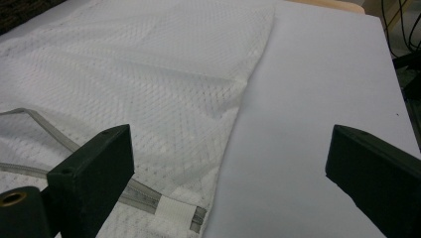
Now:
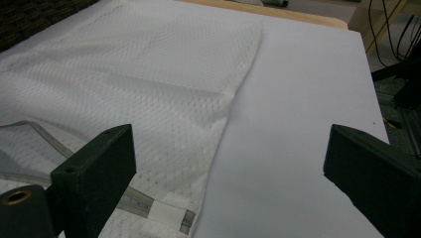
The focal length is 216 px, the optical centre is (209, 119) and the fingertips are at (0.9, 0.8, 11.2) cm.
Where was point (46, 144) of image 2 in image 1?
[45, 133]
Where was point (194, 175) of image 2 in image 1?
[204, 168]
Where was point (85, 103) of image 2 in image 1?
[87, 90]
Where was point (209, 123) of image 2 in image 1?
[219, 113]
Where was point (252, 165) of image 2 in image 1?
[266, 158]
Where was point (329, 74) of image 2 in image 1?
[346, 63]
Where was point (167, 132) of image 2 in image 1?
[174, 122]
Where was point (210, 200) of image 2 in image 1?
[222, 196]
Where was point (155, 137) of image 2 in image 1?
[162, 127]
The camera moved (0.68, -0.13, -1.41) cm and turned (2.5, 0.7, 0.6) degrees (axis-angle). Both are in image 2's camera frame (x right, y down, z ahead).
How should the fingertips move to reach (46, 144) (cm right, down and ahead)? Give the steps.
Match in image 1: (45, 133)
Lens distortion: small
Corrected for the turn = (45, 133) rotated by (-2.5, -0.7, -0.6) degrees = (40, 144)
Disparity in x = 40 - 46 = -6 px, too small to triangulate
Estimated depth ≈ 18.5 cm
Right of the camera = (x - centre x) * depth / focal length = (46 - 209) * 18.5 / 216 = -14.0 cm
Down from the camera = (y - centre y) * depth / focal length = (144 - 119) * 18.5 / 216 = 2.1 cm
From the fingertips = (right, down, depth) - fingertips = (-14.0, 2.1, 18.5) - (0.9, 0.8, 11.2) = (-14.9, 1.3, 7.3) cm
If I closed now, would that point be between the fingertips? no
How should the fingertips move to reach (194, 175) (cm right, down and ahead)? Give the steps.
Match in image 1: (204, 168)
Lens distortion: small
Corrected for the turn = (204, 168) rotated by (-2.5, -0.7, -0.6) degrees = (202, 178)
Disparity in x = 202 - 194 = 8 px, too small to triangulate
Estimated depth ≈ 16.8 cm
Right of the camera = (x - centre x) * depth / focal length = (194 - 209) * 16.8 / 216 = -1.2 cm
Down from the camera = (y - centre y) * depth / focal length = (175 - 119) * 16.8 / 216 = 4.4 cm
From the fingertips = (right, down, depth) - fingertips = (-1.2, 4.4, 16.8) - (0.9, 0.8, 11.2) = (-2.1, 3.6, 5.6) cm
If I closed now, would that point be between the fingertips? no
